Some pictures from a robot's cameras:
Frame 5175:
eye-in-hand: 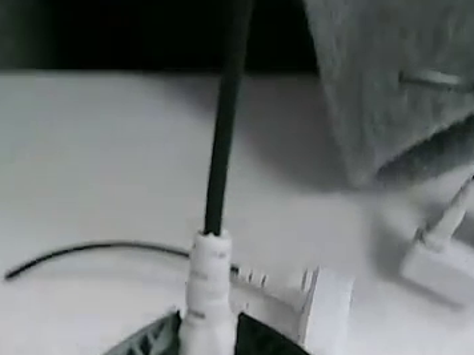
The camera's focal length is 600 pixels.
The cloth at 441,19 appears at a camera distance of 9.7in.
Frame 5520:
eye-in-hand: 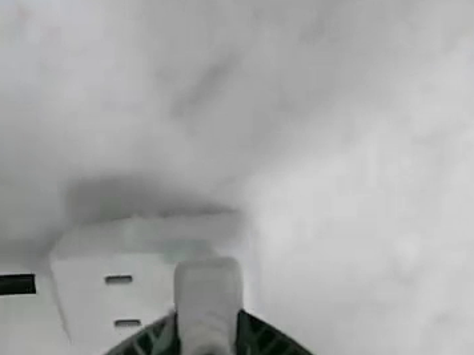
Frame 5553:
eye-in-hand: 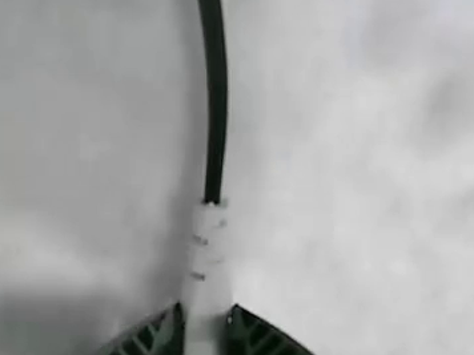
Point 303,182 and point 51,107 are 1.9in apart.
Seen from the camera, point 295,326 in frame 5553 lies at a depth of 5.2in.
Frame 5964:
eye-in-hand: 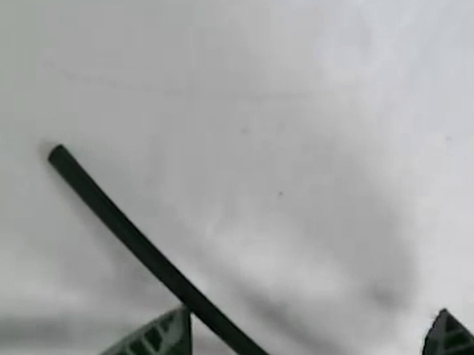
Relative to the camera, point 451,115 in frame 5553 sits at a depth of 4.2in.
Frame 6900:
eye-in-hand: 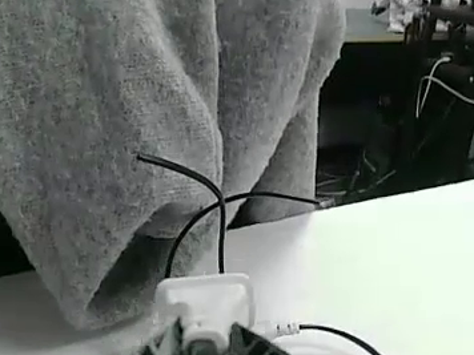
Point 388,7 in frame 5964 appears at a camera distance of 4.4in.
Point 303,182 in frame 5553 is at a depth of 4.5in.
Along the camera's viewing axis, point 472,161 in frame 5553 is 4.3in out.
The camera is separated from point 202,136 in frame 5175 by 13.5in.
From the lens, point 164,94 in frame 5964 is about 4.6in away.
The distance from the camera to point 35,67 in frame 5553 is 4.3in.
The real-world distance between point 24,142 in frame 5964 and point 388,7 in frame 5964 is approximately 2.9in.
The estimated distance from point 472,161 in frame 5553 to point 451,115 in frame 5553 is 0.4in.
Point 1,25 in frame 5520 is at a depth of 5.4in.
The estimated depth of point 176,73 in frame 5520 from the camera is 5.2in.
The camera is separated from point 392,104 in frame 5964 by 4.6in.
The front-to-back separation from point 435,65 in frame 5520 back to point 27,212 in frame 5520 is 1.1in.
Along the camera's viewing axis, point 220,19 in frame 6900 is 13.4in out.
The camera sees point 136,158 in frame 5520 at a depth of 5.6in.
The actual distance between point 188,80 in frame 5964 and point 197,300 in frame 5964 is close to 1.8in.
